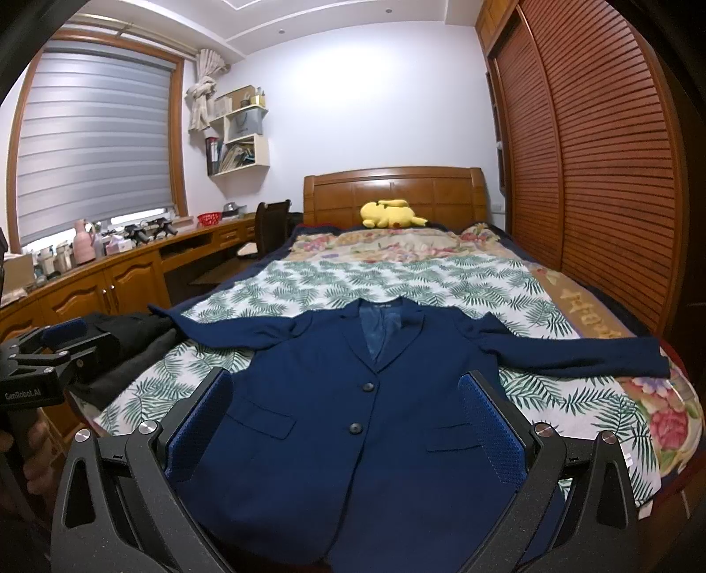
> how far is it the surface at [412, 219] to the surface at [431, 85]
1.21 meters
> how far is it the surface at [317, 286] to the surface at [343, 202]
1.26 meters
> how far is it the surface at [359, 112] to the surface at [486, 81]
1.15 meters
